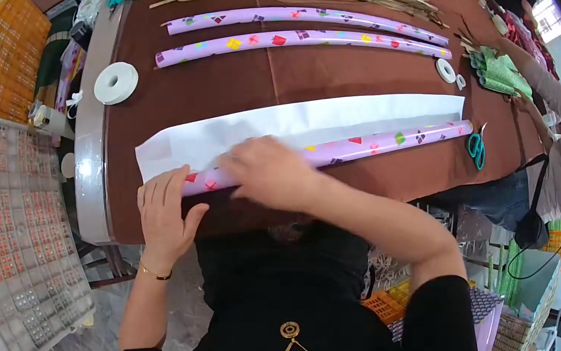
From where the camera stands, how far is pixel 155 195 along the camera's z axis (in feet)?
0.884

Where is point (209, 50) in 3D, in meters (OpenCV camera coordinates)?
(-0.114, -0.215, 0.336)

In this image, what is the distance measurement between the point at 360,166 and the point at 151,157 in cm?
33.2

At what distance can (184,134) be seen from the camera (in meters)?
0.323

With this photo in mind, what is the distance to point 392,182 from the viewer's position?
0.378 metres

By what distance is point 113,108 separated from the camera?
32.0cm

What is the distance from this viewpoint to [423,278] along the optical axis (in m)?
0.239

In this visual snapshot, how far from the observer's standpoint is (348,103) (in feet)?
1.215

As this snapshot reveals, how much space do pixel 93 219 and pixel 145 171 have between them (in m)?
0.142

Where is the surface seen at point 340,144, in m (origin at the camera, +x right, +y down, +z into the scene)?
(0.092, -0.048, 0.342)

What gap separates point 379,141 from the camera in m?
0.352

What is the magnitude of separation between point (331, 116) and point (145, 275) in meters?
0.384

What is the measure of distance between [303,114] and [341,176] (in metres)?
0.114

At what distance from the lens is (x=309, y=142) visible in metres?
0.347

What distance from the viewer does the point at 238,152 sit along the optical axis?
30.3 cm

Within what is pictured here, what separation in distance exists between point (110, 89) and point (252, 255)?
1.363 feet

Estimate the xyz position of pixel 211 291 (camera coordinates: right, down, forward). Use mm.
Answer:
(-147, 256, 446)
